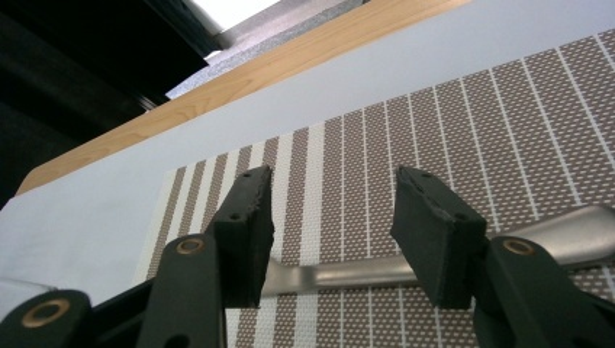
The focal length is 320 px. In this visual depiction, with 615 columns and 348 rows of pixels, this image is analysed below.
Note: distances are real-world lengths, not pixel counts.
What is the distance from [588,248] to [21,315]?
0.137m

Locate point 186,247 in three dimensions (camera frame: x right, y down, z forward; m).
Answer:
(-0.026, 0.016, 0.068)

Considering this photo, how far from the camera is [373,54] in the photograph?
0.641ft

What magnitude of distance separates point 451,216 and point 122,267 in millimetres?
245

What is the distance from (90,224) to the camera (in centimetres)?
29.5

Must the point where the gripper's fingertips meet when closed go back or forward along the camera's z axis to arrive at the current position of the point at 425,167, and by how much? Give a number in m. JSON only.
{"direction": "forward", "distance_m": 0.031}

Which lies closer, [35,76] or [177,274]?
[177,274]

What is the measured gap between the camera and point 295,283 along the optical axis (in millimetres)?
147

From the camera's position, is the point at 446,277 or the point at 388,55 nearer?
the point at 446,277

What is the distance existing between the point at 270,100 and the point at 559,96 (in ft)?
0.546

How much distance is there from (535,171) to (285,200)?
117 mm

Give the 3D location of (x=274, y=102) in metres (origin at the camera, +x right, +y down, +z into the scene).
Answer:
(-0.022, -0.051, 0.227)

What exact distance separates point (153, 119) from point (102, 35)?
3.754ft

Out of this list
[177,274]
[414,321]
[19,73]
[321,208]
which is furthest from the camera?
[19,73]

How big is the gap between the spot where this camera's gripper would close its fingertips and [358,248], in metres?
0.042

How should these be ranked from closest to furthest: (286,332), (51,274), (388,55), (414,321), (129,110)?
(414,321) → (286,332) → (388,55) → (51,274) → (129,110)

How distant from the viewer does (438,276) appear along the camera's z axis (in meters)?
0.073

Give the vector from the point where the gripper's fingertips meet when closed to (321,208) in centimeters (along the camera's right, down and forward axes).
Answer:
(-0.1, 1.0, 5.1)

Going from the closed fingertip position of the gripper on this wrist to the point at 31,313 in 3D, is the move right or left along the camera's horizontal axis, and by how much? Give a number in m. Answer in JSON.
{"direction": "left", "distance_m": 0.054}

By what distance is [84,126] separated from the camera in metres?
1.309

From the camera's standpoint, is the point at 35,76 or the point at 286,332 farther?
the point at 35,76

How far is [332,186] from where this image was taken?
165 millimetres

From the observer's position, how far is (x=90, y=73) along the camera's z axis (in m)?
1.319

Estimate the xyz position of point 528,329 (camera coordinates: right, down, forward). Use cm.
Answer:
(3.5, 2.4, 4.8)

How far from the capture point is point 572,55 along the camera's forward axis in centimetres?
13.1

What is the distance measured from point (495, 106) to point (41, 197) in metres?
0.506

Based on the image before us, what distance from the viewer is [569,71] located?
0.129 meters
